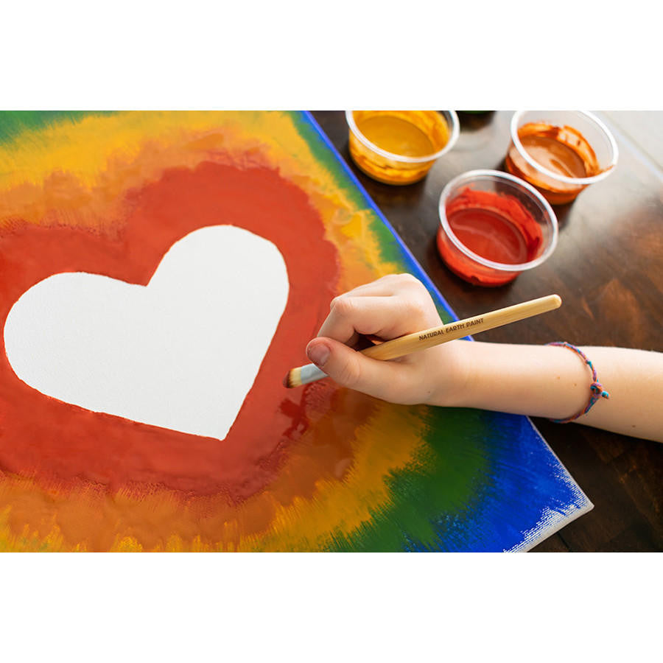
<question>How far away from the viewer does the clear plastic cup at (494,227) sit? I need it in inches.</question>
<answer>23.8 in, roughly.</answer>
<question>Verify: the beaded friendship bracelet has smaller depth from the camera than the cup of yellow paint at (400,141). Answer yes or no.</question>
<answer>Yes</answer>
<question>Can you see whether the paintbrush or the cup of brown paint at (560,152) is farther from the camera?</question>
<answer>The cup of brown paint is the more distant one.</answer>
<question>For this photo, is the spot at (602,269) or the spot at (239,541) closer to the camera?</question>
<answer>It's the spot at (239,541).</answer>
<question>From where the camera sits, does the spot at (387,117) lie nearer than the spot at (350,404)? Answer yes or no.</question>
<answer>No</answer>
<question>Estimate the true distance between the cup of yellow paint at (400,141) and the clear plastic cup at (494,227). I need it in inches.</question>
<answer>My estimate is 3.5 in.</answer>
